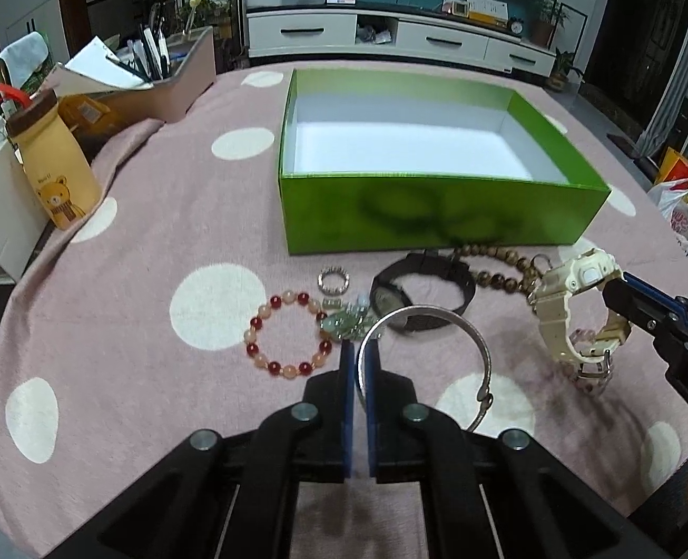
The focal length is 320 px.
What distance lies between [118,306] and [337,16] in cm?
181.6

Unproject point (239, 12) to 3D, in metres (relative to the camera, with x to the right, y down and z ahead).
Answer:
(-0.605, -1.477, 1.278)

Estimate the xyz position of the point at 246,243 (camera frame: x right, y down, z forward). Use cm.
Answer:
(-7.6, -2.8, 24.6)

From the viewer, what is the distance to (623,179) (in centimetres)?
35.9

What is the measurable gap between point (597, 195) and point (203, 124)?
0.444m

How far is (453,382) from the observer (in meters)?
0.188

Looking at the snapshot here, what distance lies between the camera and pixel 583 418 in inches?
6.60

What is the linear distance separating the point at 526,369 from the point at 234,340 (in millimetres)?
197

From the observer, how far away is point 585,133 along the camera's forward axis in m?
0.437

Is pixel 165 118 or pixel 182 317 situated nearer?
pixel 182 317

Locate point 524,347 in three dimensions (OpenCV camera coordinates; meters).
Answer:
(0.128, 0.050, 0.201)

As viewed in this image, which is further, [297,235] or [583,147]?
[583,147]

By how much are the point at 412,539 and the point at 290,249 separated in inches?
8.19

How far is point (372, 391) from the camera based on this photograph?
89mm

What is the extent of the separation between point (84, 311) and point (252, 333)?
0.497 ft

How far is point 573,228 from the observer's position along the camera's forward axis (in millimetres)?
240

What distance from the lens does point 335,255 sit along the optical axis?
24.2 centimetres

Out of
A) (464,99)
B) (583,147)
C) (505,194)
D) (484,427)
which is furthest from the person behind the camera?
(583,147)

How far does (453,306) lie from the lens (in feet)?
0.723

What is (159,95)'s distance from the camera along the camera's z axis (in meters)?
0.322

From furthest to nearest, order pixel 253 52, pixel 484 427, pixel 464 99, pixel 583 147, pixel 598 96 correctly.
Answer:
pixel 598 96
pixel 253 52
pixel 583 147
pixel 464 99
pixel 484 427

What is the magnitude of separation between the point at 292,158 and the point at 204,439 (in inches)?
9.99
